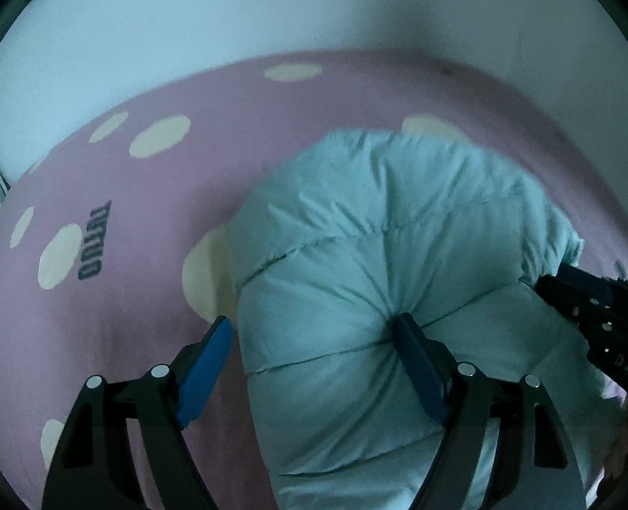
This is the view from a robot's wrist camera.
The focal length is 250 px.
Operator: Which sits closer to the camera, the point at (x=407, y=122) or the pink bed sheet seen at (x=129, y=317), in this frame?
Robot: the pink bed sheet seen at (x=129, y=317)
Operator: Quick one: the point at (x=397, y=78) or the point at (x=110, y=304), which is farther out from the camera?
Robot: the point at (x=397, y=78)
Operator: the point at (x=237, y=386) vs the point at (x=313, y=321), which is further away
Robot: the point at (x=237, y=386)
Operator: How much distance separates the camera from the point at (x=361, y=59) in cm?
Robot: 41.1 cm
Operator: Determine whether the point at (x=120, y=341) is positioned at a distance of less than 34 cm from the camera. True or false?
Robot: true
Operator: The pink bed sheet seen at (x=129, y=317) is how far from the point at (x=407, y=122) in cm?
Robot: 36.3 cm
